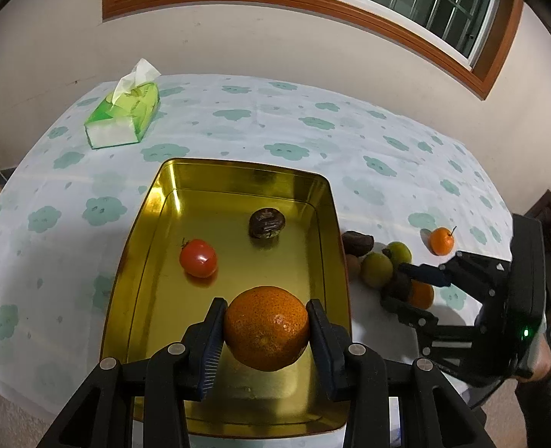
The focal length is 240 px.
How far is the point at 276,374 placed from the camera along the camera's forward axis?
167mm

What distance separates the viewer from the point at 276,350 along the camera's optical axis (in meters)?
0.088

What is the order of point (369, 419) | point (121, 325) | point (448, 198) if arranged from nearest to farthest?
point (369, 419) → point (121, 325) → point (448, 198)

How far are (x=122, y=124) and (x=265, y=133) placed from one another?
22.6cm

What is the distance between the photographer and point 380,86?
27.63 inches

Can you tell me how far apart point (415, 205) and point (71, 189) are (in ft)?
1.700

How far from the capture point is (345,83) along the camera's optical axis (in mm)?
707

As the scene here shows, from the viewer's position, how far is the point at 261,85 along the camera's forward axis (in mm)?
493

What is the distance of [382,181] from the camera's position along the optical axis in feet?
1.140

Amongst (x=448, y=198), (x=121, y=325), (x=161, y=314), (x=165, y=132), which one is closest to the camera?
(x=121, y=325)

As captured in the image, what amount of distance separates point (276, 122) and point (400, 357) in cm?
39.1

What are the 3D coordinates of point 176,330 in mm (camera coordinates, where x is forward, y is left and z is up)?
(172, 84, -90)

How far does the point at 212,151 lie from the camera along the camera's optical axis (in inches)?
12.31

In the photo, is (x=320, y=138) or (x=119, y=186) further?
(x=320, y=138)

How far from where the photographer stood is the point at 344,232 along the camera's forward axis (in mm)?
248

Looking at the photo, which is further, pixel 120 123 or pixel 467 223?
pixel 467 223

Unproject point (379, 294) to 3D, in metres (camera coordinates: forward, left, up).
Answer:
(0.228, -0.113, -0.073)

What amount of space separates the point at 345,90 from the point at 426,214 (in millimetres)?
615

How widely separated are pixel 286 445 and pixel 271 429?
33mm

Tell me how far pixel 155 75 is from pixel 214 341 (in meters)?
0.437

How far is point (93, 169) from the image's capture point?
0.259 meters

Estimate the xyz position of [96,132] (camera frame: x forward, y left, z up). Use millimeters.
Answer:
(266, 272, 149)
